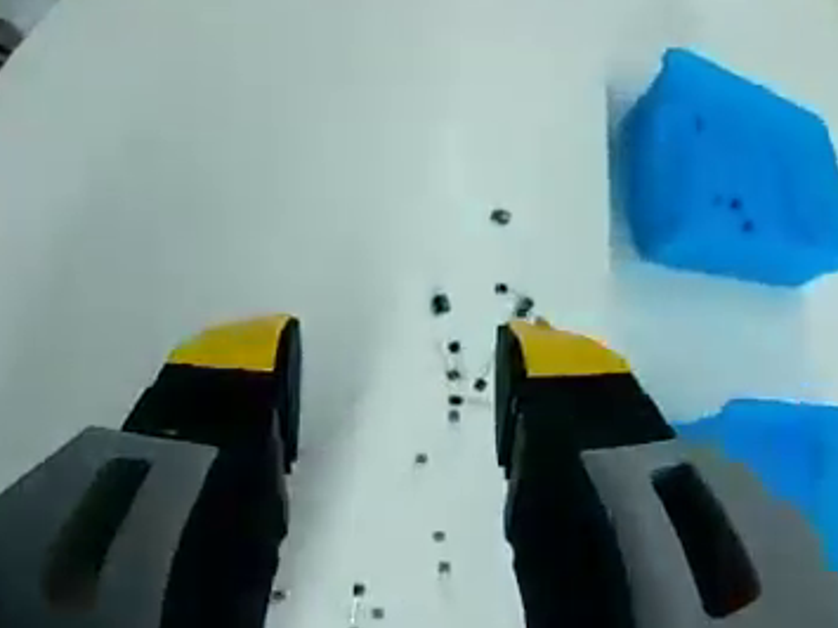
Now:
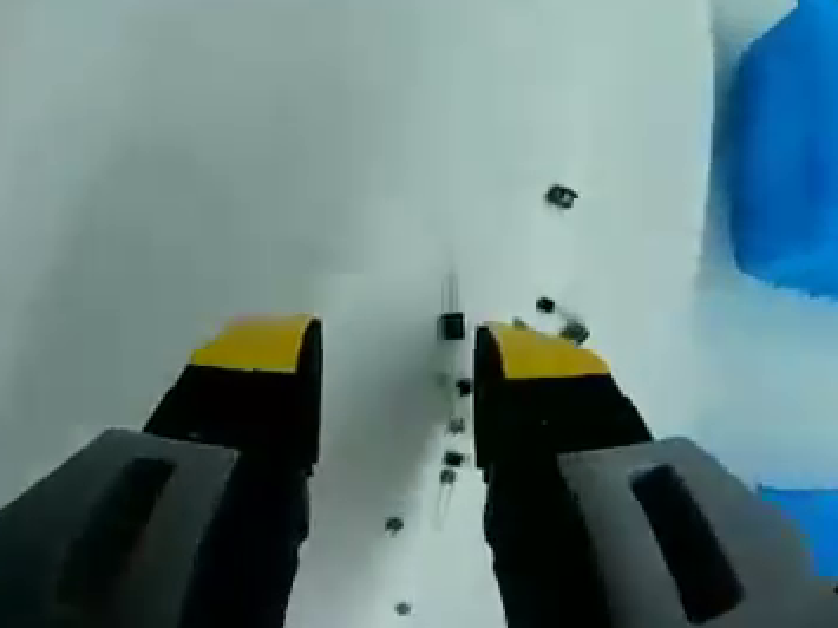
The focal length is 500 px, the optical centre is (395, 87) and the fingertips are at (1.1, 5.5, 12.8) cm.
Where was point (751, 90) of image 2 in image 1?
[637, 131]
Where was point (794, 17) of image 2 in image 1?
[662, 77]
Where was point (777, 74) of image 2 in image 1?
[655, 119]
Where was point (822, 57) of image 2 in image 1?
[689, 105]
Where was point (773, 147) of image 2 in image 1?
[656, 172]
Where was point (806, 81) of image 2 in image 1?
[677, 124]
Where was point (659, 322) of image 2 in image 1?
[587, 297]
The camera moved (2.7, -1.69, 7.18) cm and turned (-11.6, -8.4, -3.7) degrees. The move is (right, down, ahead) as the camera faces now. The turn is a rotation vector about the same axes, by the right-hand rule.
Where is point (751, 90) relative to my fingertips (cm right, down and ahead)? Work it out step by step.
In image 1: (637, 131)
Lens distortion: too large to triangulate
Depth by eye ≈ 17.5 cm
Right of the camera ≈ 15.3 cm
Down from the camera ≈ 0.1 cm
Offset = (right, down, depth) - fingertips = (15.3, 0.1, 17.5) - (1.1, 5.5, 12.8) = (14.2, -5.4, 4.7) cm
Would the fingertips close on that exact spot? no
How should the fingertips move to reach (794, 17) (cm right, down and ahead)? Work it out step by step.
In image 1: (662, 77)
Lens distortion: too large to triangulate
Depth by eye ≈ 15.8 cm
Right of the camera ≈ 16.6 cm
Down from the camera ≈ -2.9 cm
Offset = (right, down, depth) - fingertips = (16.6, -2.9, 15.8) - (1.1, 5.5, 12.8) = (15.5, -8.4, 3.0) cm
Would the fingertips close on that exact spot? no
